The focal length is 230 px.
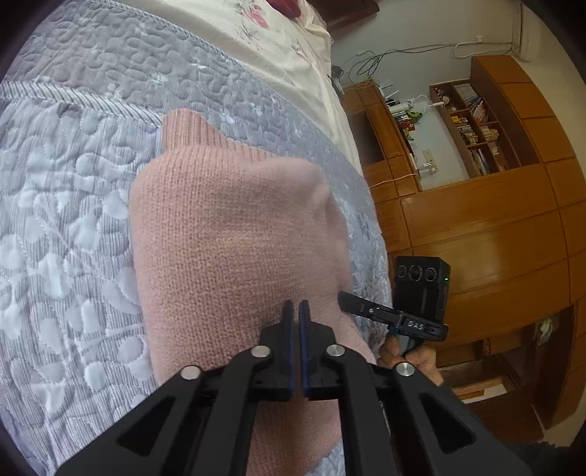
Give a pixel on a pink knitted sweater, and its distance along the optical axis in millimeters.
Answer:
(234,234), 120 millimeters

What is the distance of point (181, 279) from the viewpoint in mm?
100

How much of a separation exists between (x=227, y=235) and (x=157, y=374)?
3.42 inches

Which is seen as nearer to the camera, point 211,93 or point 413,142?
point 211,93

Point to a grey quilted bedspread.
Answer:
(66, 227)

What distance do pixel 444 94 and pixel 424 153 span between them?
794mm

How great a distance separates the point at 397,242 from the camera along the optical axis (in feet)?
4.825

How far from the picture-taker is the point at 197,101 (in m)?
0.177

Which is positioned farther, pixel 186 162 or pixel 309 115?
pixel 309 115

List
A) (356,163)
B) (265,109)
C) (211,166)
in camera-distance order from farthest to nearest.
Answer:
1. (356,163)
2. (265,109)
3. (211,166)

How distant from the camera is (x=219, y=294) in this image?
10.5cm

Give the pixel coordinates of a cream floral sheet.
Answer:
(278,48)

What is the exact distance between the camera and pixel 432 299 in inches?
9.74

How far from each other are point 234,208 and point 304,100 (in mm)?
382

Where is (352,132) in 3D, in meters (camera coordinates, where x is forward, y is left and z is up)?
(1.704, -0.516, 1.002)

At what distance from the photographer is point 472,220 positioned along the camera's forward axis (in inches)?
46.50

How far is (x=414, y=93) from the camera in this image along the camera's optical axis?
1721 millimetres

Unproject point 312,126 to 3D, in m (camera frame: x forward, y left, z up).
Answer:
(0.395, -0.039, 0.240)

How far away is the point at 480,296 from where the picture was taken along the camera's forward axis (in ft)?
3.670

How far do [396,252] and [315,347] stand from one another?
156.8 centimetres
